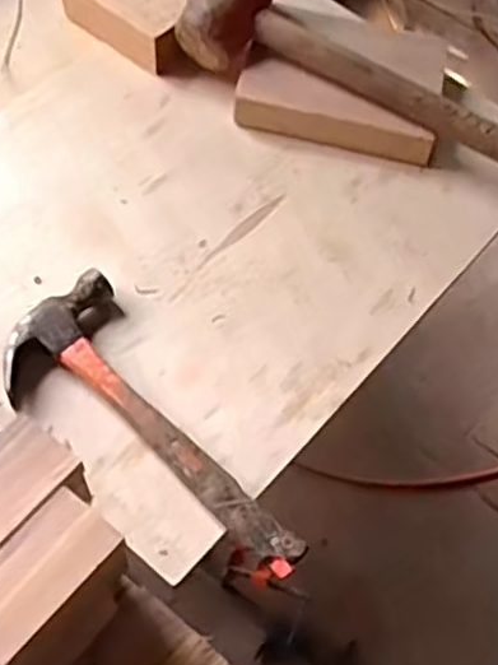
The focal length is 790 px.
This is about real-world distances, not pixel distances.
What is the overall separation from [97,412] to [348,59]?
42.1 centimetres

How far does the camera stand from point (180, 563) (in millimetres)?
585

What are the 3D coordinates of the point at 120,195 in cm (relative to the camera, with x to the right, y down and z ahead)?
(-12.0, -12.7, 76.2)

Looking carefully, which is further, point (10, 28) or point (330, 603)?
point (330, 603)

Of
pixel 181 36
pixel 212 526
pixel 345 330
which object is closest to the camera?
pixel 212 526

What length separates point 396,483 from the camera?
1425mm

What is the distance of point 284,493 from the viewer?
4.560ft

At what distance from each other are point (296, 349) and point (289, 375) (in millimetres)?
25

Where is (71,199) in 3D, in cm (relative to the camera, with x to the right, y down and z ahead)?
(-16.3, -12.2, 75.5)

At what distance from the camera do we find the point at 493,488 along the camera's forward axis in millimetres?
1450

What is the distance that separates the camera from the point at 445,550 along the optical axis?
1.364 meters

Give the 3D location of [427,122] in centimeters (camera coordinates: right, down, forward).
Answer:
(17.3, -20.2, 78.0)

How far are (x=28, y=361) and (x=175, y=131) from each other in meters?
0.291

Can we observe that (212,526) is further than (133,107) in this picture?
No

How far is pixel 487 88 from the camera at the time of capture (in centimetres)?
200.7

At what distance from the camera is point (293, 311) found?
0.708 m

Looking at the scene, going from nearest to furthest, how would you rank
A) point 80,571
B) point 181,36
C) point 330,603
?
1. point 80,571
2. point 181,36
3. point 330,603

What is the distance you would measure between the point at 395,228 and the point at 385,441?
0.762 m

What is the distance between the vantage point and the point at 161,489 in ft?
2.035

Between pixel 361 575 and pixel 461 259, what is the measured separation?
779 mm

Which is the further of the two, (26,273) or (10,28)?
(10,28)

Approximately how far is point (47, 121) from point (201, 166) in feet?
0.512

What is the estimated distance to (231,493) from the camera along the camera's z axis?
0.597m
